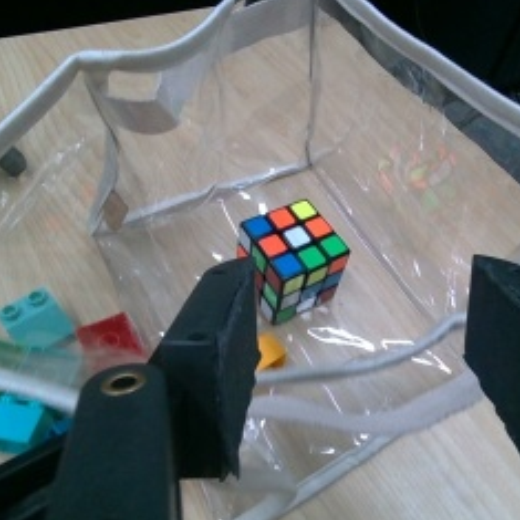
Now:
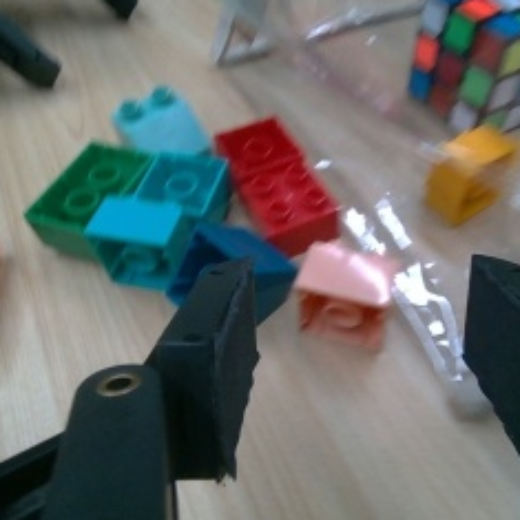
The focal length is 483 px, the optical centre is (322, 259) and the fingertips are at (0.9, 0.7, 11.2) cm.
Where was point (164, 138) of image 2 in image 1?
[37, 331]
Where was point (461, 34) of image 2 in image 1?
[260, 261]
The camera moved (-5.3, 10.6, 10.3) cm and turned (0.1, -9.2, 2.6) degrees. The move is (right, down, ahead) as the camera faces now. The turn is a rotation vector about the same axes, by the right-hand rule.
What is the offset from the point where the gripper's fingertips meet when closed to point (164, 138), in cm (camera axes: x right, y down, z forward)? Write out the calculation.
Match in image 1: (37, 331)
Lens distortion: small
With the camera's turn undone = (37, 331) rotated by (-0.1, 9.2, -2.6) degrees = (136, 337)
Shift in y = 337 - 138 = 199 px
Pixels from centre = 337 - 259 = 78 px
Depth = (focal length · move down - pixels from centre · move ahead) / shift = (483 · 10.6 - 78 · 10.3) / 199 = (5119.8 - 803.4) / 199 = 4316.4 / 199 = 21.7 cm
Right of the camera = (x - centre x) · depth / focal length = (164 - 322) · 21.7 / 483 = -7.1 cm
Down from the camera = (y - centre y) · depth / focal length = (138 - 259) · 21.7 / 483 = -5.4 cm
Offset = (right, down, depth) - fingertips = (-7.1, -5.4, 21.7) - (0.9, 0.7, 11.2) = (-8.0, -6.1, 10.5) cm
Between the fingers? no
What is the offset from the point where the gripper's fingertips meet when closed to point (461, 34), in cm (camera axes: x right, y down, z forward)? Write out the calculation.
Match in image 1: (260, 261)
Lens distortion: small
With the camera's turn undone = (260, 261) rotated by (-0.1, 9.2, -2.6) degrees = (338, 263)
Shift in y = 263 - 34 = 229 px
Pixels from centre = 263 - 259 = 4 px
Depth = (focal length · move down - pixels from centre · move ahead) / shift = (483 · 10.6 - 4 · 10.3) / 229 = (5119.8 - 41.2) / 229 = 5078.6 / 229 = 22.2 cm
Right of the camera = (x - centre x) · depth / focal length = (461 - 322) · 22.2 / 483 = 6.4 cm
Down from the camera = (y - centre y) · depth / focal length = (34 - 259) · 22.2 / 483 = -10.3 cm
Offset = (right, down, depth) - fingertips = (6.4, -10.3, 22.2) - (0.9, 0.7, 11.2) = (5.5, -11.0, 11.0) cm
Between the fingers? no
